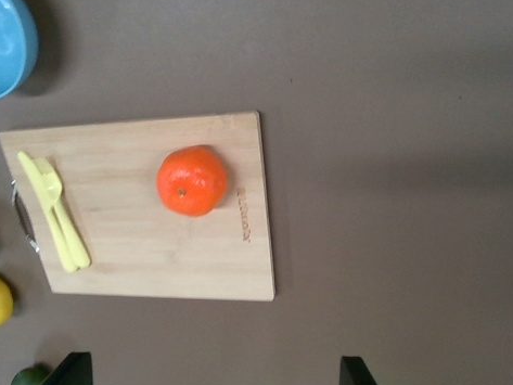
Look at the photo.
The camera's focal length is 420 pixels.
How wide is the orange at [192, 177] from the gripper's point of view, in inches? 3.0 inches.
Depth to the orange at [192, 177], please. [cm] 43.5 centimeters.
